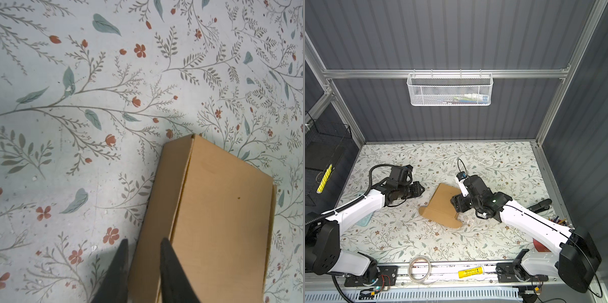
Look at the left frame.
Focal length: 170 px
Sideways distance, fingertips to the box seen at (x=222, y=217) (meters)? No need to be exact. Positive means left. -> -0.08
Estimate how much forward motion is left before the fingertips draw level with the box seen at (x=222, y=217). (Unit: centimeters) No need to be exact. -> 6
